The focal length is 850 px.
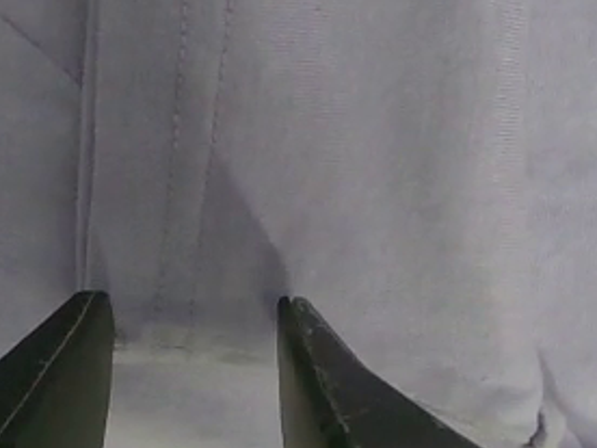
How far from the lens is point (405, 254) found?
15.9 cm

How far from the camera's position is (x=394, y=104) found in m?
0.145

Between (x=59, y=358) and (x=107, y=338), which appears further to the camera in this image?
(x=107, y=338)

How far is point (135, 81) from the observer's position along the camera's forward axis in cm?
13.5

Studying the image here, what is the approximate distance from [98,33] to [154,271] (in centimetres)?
4.4

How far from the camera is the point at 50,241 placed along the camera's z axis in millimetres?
152

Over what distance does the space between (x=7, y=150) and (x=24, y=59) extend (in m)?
0.017

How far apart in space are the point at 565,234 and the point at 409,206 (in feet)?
0.125

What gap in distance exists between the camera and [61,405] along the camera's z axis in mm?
102

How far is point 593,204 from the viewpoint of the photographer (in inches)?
6.69

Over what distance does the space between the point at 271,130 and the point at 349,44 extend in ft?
0.064

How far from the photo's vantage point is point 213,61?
13.5 cm

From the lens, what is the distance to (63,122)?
141mm

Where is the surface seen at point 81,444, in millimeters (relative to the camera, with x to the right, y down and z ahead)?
(-29, 30, 114)

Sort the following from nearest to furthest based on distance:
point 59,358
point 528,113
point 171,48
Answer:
point 59,358, point 171,48, point 528,113

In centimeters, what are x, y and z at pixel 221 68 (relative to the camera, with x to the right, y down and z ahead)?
(-1.3, -2.5, 13.6)

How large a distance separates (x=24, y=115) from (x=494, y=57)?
0.262 feet

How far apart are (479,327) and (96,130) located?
83mm

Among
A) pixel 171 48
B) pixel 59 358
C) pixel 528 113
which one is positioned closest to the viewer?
pixel 59 358

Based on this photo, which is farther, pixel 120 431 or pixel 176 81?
pixel 120 431

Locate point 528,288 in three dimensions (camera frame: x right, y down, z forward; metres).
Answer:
(0.045, 0.013, 0.170)

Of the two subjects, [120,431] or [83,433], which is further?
[120,431]

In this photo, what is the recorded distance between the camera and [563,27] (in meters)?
0.149
